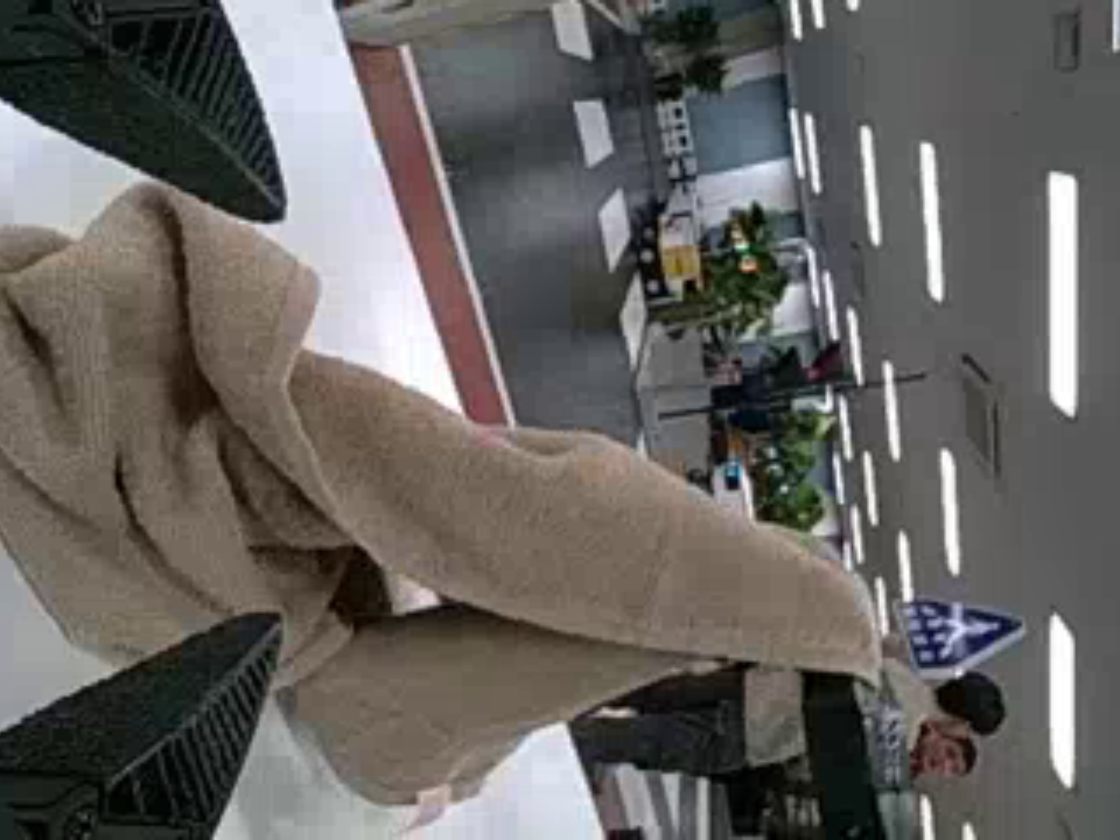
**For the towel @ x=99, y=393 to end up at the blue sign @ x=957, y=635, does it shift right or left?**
Right

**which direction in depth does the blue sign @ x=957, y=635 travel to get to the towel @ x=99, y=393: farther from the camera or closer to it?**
Closer

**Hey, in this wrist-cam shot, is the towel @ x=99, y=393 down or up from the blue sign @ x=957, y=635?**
Up

